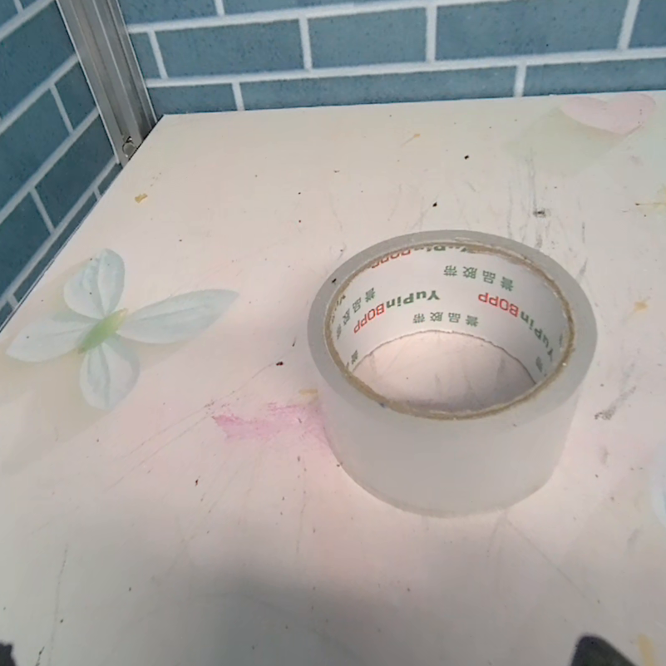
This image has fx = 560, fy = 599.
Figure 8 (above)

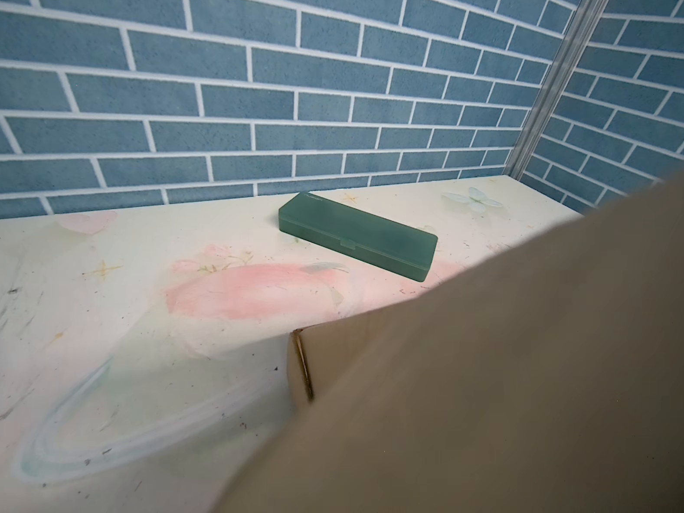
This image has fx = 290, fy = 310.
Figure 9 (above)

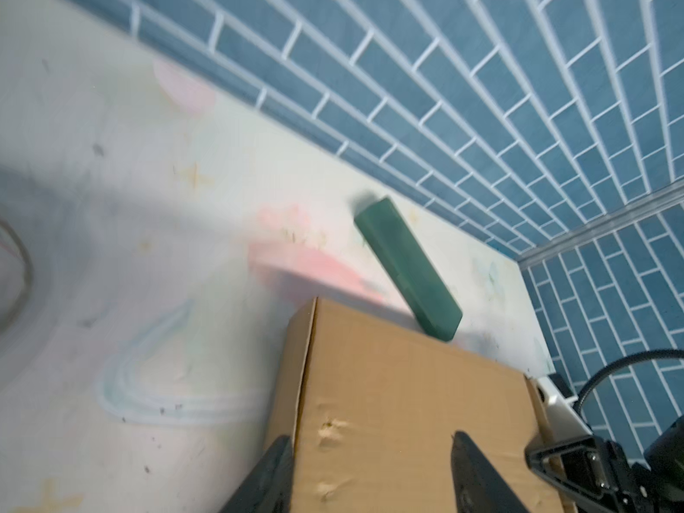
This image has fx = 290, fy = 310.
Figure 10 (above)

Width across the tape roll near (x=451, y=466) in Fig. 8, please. 3.4 inches wide.
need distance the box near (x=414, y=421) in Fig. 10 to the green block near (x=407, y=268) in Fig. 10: The distance is about 7.7 inches.
